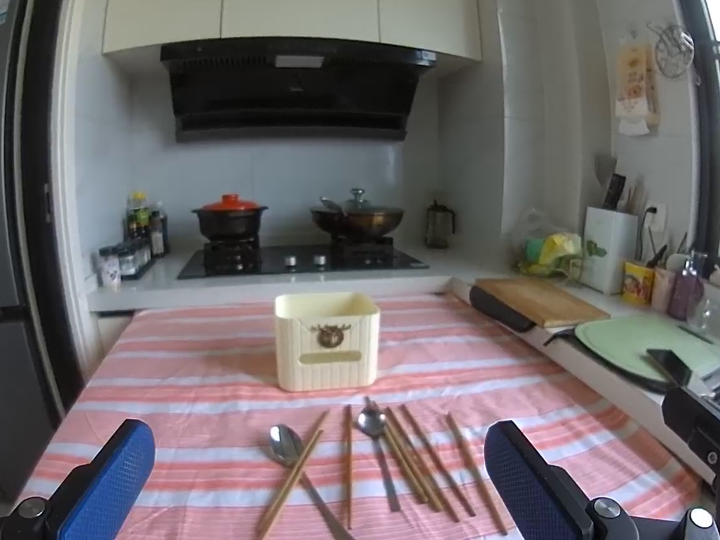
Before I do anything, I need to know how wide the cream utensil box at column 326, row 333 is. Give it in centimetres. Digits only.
15.6
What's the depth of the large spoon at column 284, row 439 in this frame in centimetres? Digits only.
47.3
